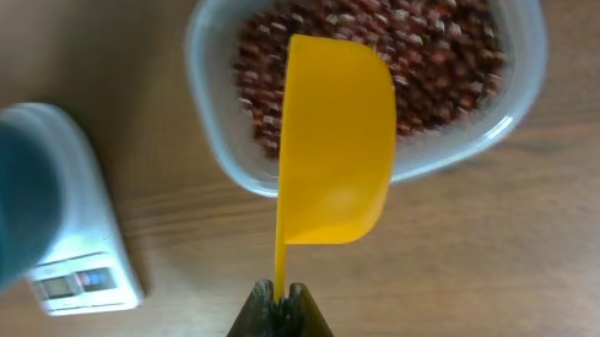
What's the range from the camera to the surface at (383, 168)? [centimetres]
10.4 cm

Give me the depth of the surface at (374, 137). [centimetres]
10.3 cm

Find the distance between the surface at (107, 254) and the camera. [centimetres]
36.9 cm

